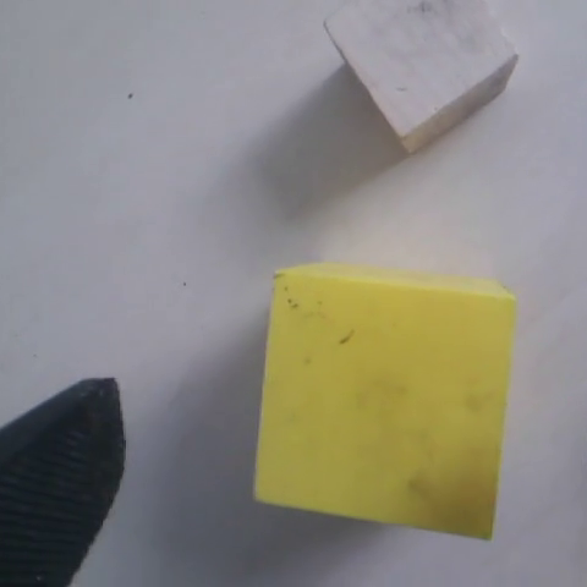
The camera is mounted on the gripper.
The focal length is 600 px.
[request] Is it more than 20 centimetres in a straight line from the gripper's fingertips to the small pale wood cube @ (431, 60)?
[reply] no
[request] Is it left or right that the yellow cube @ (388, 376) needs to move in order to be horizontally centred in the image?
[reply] left
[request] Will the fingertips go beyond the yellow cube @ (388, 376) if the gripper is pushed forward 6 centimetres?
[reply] yes
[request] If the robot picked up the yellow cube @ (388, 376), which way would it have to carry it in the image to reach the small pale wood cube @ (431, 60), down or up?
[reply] up
